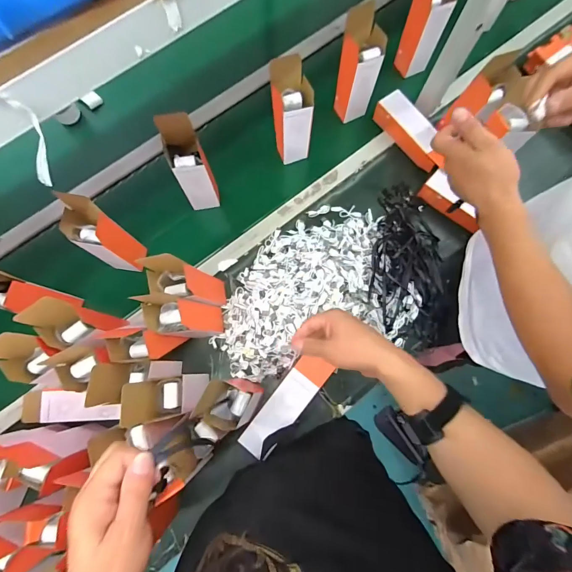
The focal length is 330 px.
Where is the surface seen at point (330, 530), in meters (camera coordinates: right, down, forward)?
(0.044, 0.241, 0.329)

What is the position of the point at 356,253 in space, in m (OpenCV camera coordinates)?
(0.152, -0.070, 0.721)

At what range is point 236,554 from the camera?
311mm

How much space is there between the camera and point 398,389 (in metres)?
0.40

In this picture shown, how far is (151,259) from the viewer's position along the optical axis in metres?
0.51

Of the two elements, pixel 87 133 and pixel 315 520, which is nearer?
pixel 315 520

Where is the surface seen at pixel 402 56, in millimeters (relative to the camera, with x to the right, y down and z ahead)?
(293, -574, 835)

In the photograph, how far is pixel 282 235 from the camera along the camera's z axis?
762 mm

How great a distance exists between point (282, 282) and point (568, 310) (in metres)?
0.47

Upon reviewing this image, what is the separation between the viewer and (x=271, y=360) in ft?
2.25

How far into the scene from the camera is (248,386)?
0.69 m

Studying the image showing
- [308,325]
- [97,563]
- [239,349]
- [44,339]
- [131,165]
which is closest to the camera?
[97,563]

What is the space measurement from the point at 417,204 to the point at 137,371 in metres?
0.69

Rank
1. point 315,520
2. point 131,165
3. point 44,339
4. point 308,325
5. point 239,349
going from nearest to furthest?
1. point 315,520
2. point 308,325
3. point 44,339
4. point 239,349
5. point 131,165

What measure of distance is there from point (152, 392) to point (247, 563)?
1.021 feet

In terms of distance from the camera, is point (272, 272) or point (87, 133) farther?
point (87, 133)

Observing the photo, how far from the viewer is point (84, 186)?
79.7cm

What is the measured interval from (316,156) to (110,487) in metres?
0.88

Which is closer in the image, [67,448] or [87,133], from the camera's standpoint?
[67,448]

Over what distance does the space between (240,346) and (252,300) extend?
10.1cm

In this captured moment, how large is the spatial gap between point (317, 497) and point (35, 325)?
0.48m

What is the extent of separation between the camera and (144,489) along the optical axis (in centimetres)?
28.3

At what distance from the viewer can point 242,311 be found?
71.8 centimetres
